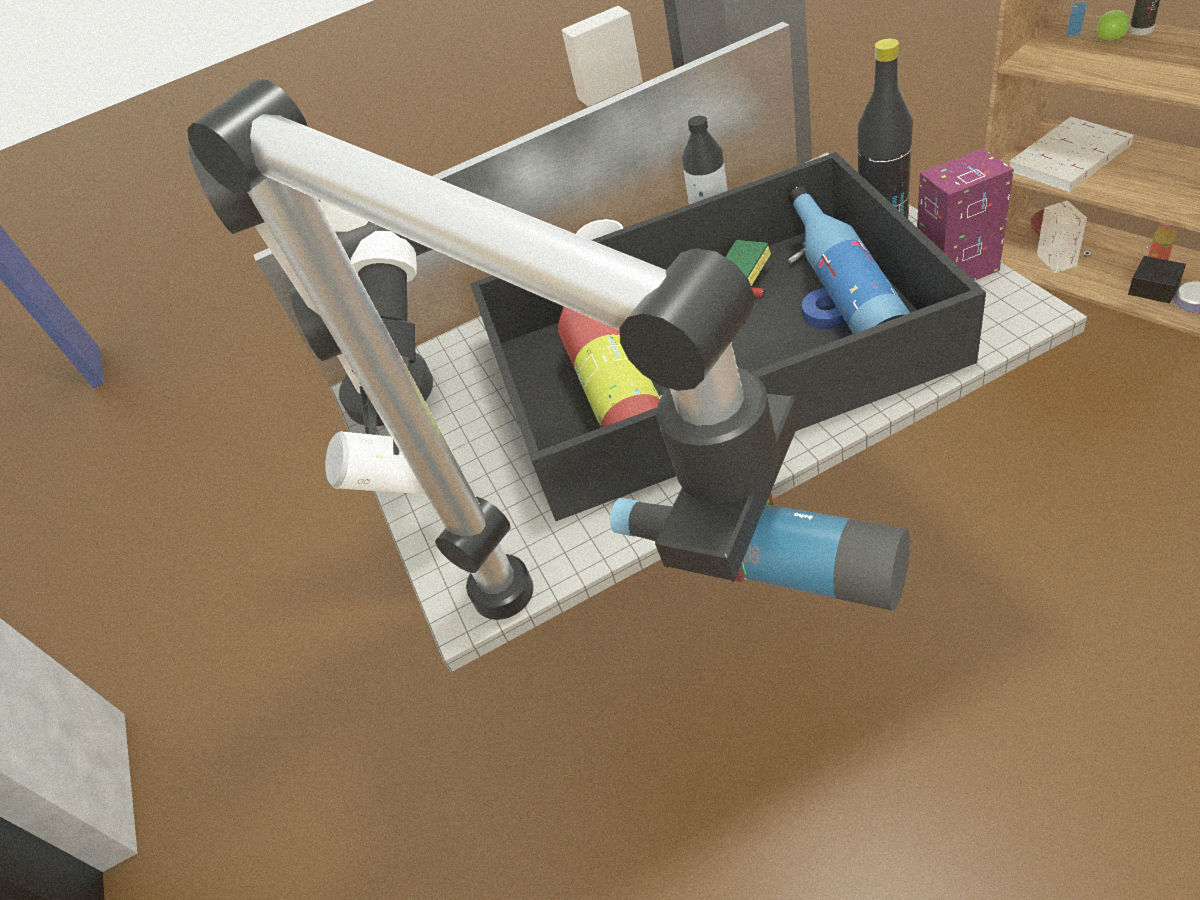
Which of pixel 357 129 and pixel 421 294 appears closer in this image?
pixel 421 294

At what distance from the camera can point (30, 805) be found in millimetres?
1625

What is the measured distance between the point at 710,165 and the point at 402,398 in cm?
79.4

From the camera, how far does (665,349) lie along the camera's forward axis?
0.531m

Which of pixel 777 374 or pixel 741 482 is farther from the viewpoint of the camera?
pixel 777 374

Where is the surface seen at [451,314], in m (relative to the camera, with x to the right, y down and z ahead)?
(-0.266, -0.243, 1.622)

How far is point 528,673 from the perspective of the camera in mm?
1932

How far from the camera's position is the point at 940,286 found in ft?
3.948

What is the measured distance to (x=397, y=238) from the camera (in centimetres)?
111.9

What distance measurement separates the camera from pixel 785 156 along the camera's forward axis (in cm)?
173.3

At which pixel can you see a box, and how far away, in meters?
(967, 210), 1.219 meters

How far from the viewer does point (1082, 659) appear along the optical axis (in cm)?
170.3

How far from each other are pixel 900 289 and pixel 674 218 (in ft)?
1.153

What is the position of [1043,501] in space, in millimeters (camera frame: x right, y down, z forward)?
(956, 111, 1950)

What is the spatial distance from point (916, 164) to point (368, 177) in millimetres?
2639

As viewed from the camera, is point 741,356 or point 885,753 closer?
point 741,356

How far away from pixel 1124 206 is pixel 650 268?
78.79 inches

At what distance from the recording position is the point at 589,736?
1807 mm
